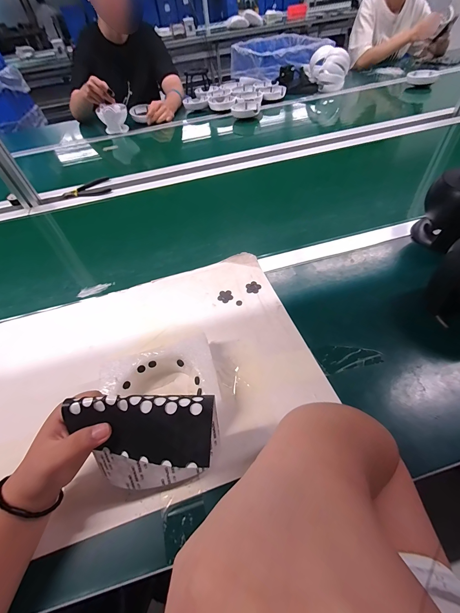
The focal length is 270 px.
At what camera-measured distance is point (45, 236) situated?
0.800 m

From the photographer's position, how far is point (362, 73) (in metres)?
1.421

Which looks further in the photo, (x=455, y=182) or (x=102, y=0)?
(x=102, y=0)

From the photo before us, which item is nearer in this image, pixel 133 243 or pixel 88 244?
pixel 88 244

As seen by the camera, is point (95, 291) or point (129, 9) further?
point (129, 9)

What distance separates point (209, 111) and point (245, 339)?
1233 mm

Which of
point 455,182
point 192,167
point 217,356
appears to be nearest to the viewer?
point 217,356

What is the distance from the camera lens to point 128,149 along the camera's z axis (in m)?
1.186

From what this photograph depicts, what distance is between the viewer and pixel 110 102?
1.053 m

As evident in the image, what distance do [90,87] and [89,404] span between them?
126.8 centimetres

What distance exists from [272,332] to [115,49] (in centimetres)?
168.5

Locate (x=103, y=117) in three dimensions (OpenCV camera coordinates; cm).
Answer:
(-49.8, -74.5, 104.9)

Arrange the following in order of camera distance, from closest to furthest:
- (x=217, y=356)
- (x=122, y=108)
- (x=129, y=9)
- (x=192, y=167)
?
1. (x=217, y=356)
2. (x=192, y=167)
3. (x=122, y=108)
4. (x=129, y=9)

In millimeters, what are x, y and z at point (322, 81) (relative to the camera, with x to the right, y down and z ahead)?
(427, -1044, 1234)

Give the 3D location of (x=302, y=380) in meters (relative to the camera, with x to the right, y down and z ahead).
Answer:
(0.097, 0.098, 0.354)

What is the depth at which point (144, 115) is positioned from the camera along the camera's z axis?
115.3 cm

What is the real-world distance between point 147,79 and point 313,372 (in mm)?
1886

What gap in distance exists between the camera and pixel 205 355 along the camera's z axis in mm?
352

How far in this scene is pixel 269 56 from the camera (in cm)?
137.9

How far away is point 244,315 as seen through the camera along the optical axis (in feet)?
1.430

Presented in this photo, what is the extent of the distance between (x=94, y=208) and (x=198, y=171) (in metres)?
0.338

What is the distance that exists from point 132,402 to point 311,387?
224 mm

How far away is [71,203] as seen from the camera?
0.769 meters
